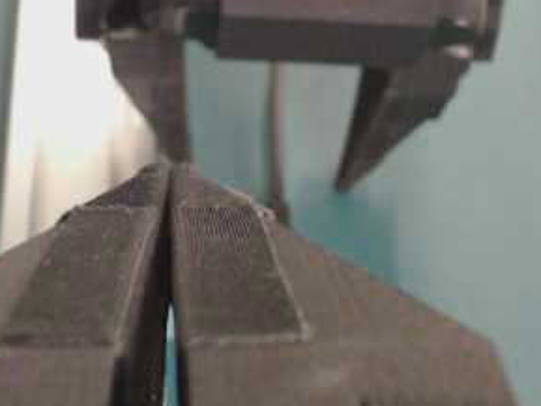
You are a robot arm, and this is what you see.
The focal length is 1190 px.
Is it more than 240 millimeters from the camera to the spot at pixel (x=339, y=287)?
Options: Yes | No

No

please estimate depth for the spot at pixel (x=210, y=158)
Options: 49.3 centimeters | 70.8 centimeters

49.3 centimeters

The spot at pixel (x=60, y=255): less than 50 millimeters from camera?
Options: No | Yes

No

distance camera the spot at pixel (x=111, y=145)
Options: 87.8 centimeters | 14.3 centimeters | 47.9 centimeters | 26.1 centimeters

47.9 centimeters

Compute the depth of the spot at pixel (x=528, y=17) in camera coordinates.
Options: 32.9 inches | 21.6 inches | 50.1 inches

21.6 inches

